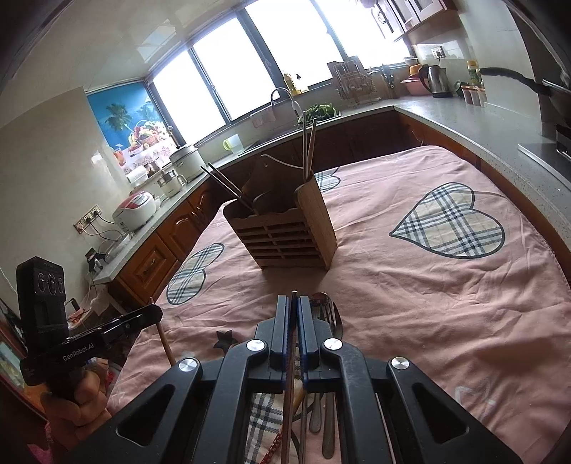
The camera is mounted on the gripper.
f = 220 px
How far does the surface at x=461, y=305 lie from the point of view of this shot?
189 mm

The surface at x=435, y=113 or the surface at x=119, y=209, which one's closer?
the surface at x=435, y=113

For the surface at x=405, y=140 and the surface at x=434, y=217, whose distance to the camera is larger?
the surface at x=405, y=140

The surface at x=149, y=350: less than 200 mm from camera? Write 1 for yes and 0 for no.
0

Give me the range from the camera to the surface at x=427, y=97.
963 mm

